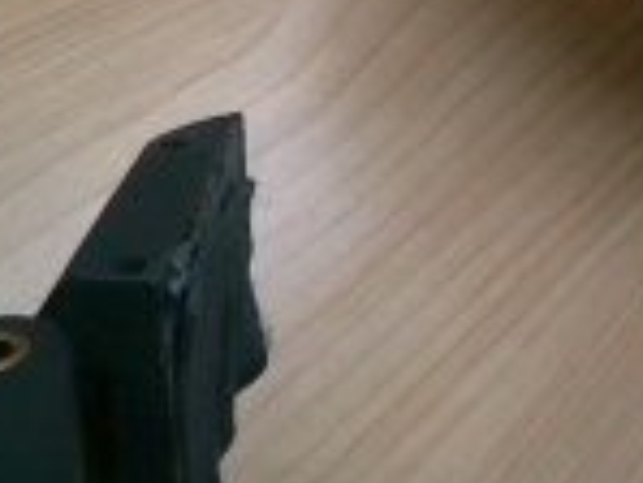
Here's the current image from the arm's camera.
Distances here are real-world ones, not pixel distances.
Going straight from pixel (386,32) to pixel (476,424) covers 8.1cm.
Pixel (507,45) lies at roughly 19.9cm from the camera.
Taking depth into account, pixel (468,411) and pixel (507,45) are 8.1cm apart.
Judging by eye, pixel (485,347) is 17.0cm from the camera.
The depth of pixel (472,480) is 16.0cm.
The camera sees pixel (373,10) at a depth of 19.3cm.
